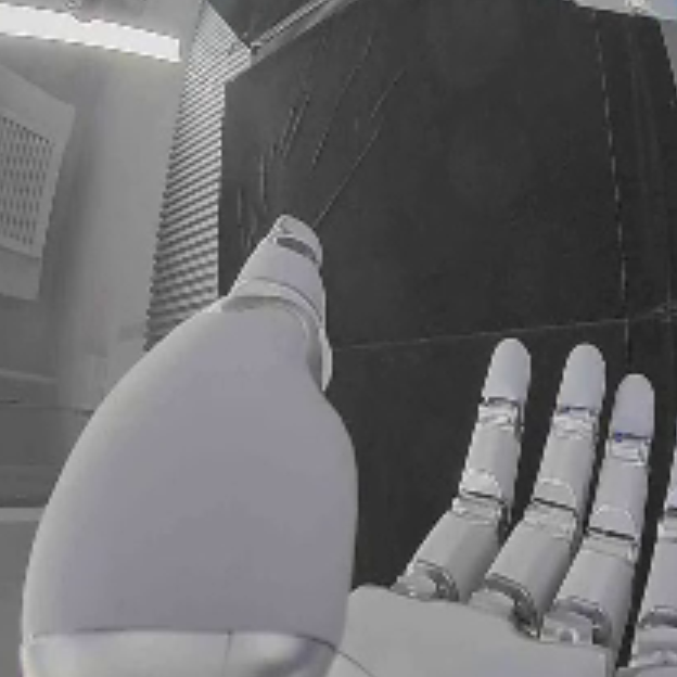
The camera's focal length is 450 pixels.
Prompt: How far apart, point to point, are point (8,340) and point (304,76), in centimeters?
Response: 167.1 cm

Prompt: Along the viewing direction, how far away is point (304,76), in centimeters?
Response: 116.2 cm

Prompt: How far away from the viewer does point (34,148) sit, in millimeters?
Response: 1748 mm

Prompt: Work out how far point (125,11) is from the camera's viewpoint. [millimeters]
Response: 2046 mm

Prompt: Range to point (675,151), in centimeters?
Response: 58.7 cm

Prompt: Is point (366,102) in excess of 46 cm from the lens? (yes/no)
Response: yes

